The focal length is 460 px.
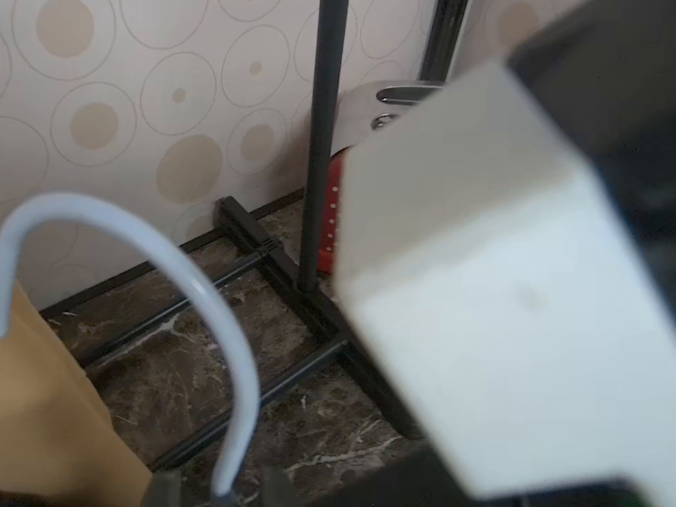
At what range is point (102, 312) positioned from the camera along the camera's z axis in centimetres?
57.0

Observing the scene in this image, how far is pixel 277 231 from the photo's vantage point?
2.309 feet

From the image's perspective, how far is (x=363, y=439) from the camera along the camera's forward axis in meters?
0.521

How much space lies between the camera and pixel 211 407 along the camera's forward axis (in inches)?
20.21

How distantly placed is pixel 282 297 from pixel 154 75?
1.020ft

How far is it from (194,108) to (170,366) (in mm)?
310

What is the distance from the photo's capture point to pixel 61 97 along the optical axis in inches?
17.41

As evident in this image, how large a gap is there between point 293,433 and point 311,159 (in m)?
0.276

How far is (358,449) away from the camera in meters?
0.513

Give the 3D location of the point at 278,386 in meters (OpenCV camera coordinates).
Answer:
(-0.070, 0.137, 0.513)

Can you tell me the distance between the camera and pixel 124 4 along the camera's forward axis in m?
0.432

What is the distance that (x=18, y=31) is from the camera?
14.82 inches

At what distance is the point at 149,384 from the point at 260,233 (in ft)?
0.784

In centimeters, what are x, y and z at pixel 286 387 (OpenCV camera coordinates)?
(-6.2, 13.9, 51.9)

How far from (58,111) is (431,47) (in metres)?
0.580

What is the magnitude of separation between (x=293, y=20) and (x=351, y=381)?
0.427 meters

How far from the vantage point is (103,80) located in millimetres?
462

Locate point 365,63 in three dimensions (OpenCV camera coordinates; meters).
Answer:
(0.034, -0.270, 0.724)
